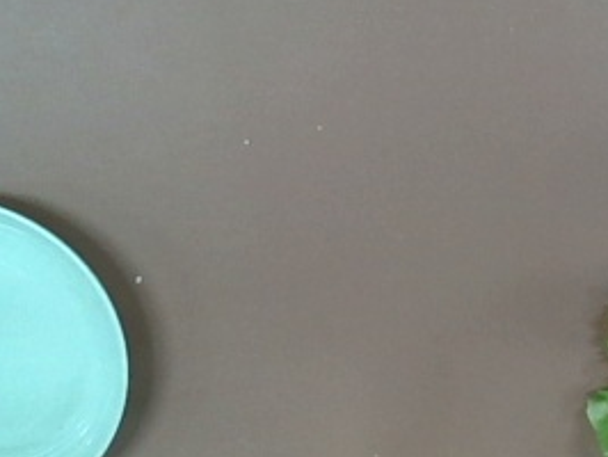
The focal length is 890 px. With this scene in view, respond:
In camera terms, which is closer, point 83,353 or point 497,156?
point 497,156

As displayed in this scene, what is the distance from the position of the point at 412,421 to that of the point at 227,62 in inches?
9.64

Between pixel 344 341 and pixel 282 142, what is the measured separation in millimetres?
127

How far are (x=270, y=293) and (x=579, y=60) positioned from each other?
22.9 centimetres

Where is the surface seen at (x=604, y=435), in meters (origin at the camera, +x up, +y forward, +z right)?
(-0.128, 0.525, 0.184)

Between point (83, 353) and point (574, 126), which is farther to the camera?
point (83, 353)

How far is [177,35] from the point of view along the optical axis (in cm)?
51.4

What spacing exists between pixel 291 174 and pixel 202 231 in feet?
0.208

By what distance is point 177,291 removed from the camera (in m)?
0.549

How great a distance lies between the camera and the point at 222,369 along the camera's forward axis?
21.94 inches

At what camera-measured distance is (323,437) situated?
56.1cm

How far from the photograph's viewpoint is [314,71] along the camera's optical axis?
0.510 meters

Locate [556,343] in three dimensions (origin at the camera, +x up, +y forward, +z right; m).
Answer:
(-0.071, 0.530, 0.155)

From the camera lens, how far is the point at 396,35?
19.67 inches

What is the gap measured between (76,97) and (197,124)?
70 millimetres

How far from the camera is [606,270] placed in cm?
51.7

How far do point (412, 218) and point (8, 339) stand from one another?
25.3 centimetres

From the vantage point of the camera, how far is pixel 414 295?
53.3 cm

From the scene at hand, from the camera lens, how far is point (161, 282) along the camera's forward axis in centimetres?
54.9

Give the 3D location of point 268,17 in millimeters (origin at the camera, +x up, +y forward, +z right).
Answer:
(119, 506, -19)

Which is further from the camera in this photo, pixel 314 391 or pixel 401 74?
pixel 314 391
